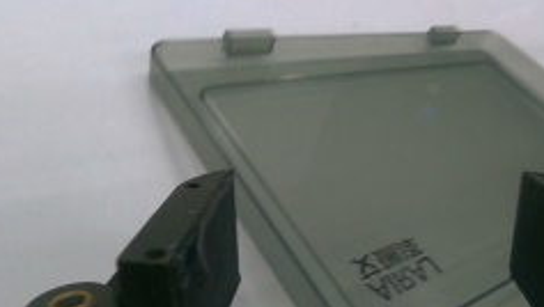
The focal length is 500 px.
1. Along the viewing direction, how far away is the spot at (x=242, y=163)?
16.5 centimeters
2. Report the depth value at the spot at (x=95, y=24).
18.9 centimeters
3. Determine the distance from the spot at (x=462, y=234) to the spot at (x=453, y=138).
5.4 centimeters
4. How far is the spot at (x=92, y=205) from where the picture was taken?
14.2 centimeters
5. Need depth of the spot at (x=462, y=234) from the camera.
18.0 centimeters
